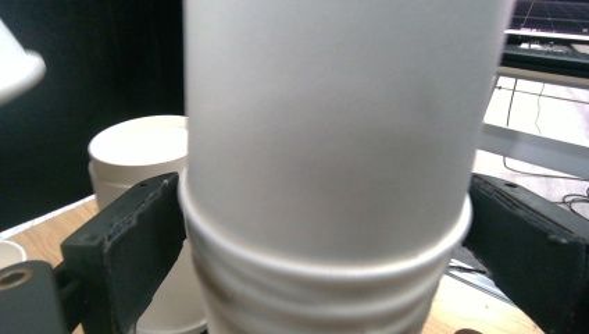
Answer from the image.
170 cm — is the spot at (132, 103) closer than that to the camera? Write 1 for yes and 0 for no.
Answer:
1
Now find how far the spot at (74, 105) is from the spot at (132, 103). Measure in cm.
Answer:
Around 19.9 cm.
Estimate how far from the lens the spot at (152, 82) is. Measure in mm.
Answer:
Around 1216 mm.
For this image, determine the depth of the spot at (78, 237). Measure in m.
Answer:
Around 0.060 m.
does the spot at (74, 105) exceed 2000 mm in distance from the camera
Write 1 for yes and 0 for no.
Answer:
0
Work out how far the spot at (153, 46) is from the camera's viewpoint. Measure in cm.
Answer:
Around 116.7 cm.
